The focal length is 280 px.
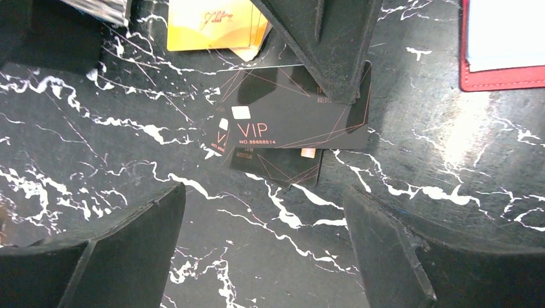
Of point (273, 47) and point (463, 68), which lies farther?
point (273, 47)

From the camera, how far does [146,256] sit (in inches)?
3.95

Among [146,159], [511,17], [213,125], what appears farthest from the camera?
[146,159]

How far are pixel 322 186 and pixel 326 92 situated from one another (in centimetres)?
10.0

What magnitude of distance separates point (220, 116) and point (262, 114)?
42mm

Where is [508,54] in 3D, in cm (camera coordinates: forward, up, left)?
(17.7, 6.2, -14.8)

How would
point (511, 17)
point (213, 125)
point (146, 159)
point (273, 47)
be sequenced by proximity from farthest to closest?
point (146, 159), point (213, 125), point (273, 47), point (511, 17)

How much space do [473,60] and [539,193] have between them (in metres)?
0.096

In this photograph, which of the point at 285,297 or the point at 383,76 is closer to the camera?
the point at 383,76

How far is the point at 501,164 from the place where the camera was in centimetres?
18.7

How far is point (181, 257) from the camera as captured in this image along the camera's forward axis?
0.278 metres

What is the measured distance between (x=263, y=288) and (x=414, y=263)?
19.9cm

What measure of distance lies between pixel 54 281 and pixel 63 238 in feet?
0.070

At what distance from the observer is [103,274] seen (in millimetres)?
74

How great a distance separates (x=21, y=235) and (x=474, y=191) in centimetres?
51.4

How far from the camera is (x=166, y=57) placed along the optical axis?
275mm

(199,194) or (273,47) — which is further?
(199,194)

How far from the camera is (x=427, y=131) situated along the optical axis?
20.1cm

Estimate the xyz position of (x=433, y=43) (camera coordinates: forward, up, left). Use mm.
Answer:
(198, 78, -114)

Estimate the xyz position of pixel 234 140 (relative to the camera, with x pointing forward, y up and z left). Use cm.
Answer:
(25.1, 1.2, 3.4)

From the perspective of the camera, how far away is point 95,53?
29.4cm

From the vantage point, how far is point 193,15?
0.251m

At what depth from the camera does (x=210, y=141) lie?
261 millimetres
